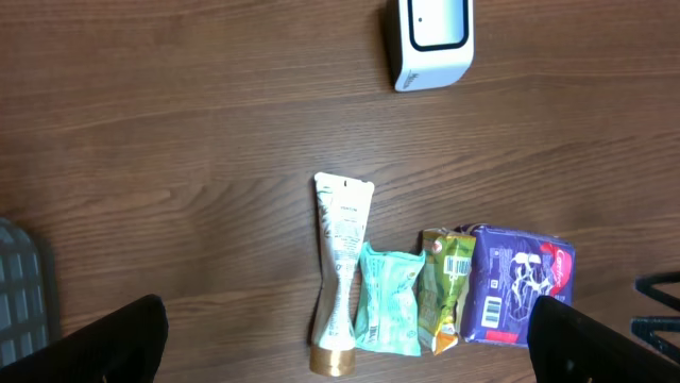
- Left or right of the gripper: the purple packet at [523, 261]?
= right
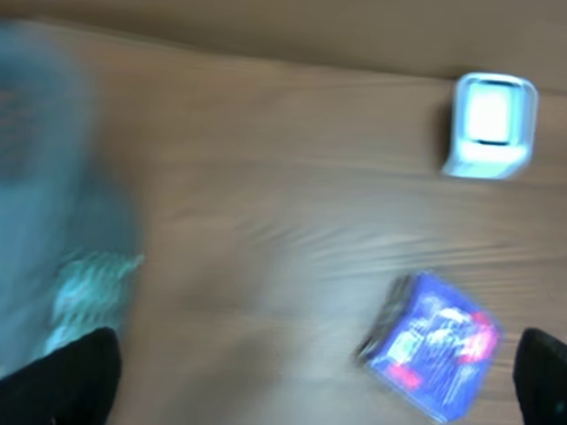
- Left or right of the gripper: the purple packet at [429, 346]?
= right
